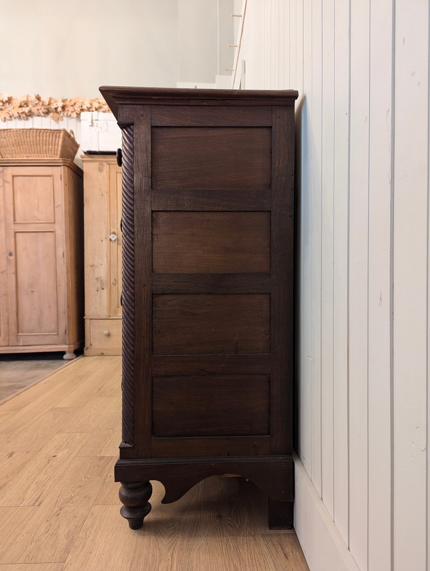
Question: Depth to the turned bun foot at (135, 502), please. In feet, please. Round it.
Answer: 4

Question: Not the pixel distance, the real one: how far is the moulded cornice top at (193, 98) from the white storage box at (99, 132) (feet)? Round it.
Answer: 8

Question: Kindly provide the distance between the dark oak chest of drawers at (206, 292) and the turned bun foot at (135, 502). In feet, please. Round it.
Answer: 2

Question: For the surface at (195, 30) and the dark oak chest of drawers at (206, 292), which is farther from the camera?
Answer: surface at (195, 30)

Question: Which is nearer in depth, the white storage box at (99, 132) or the moulded cornice top at (193, 98)?
Answer: moulded cornice top

Question: Tell me how far into the scene the surface at (260, 271) sits, measured from the camera. In feet, please. Round it.
Answer: 4

